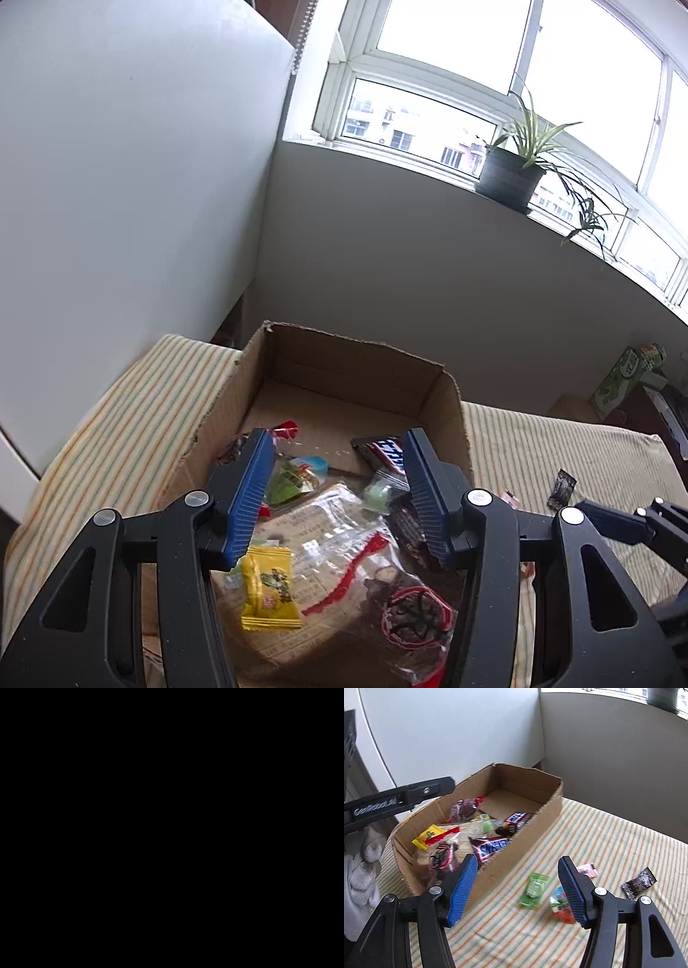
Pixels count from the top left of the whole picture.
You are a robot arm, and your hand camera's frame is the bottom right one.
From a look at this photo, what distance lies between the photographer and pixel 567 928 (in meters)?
0.158

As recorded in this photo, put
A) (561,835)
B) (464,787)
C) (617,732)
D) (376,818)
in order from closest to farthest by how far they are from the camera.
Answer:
(376,818) → (561,835) → (464,787) → (617,732)

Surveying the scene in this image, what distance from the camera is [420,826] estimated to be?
249mm

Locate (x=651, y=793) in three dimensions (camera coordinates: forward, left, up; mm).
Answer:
(485, -543, 125)

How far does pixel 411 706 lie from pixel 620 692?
4.354ft

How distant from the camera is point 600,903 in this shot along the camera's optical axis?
68mm

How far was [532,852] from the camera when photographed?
237 mm

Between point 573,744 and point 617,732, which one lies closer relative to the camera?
point 617,732

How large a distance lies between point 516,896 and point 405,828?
200mm

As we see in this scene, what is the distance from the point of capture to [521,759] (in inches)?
23.55

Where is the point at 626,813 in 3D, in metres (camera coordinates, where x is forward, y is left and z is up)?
(0.627, -0.495, 0.055)

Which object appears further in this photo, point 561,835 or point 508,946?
point 561,835

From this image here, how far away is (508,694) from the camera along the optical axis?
40.3cm

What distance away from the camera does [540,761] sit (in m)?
0.730

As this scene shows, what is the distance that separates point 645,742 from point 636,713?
4.07 inches

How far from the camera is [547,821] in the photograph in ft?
0.774

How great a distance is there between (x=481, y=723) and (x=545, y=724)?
1.113ft
